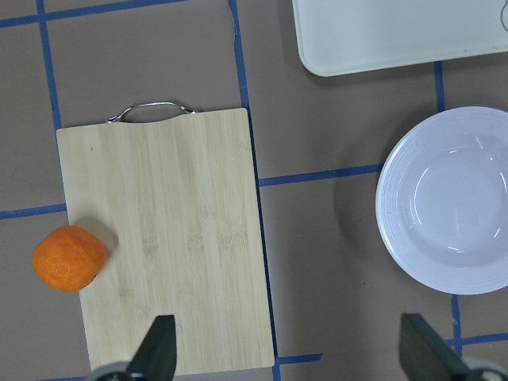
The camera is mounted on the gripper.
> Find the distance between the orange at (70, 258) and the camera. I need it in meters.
0.415 m
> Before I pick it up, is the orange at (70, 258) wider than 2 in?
yes
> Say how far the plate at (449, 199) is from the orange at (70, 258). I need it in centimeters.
45.7 cm
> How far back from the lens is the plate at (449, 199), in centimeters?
45.8 cm
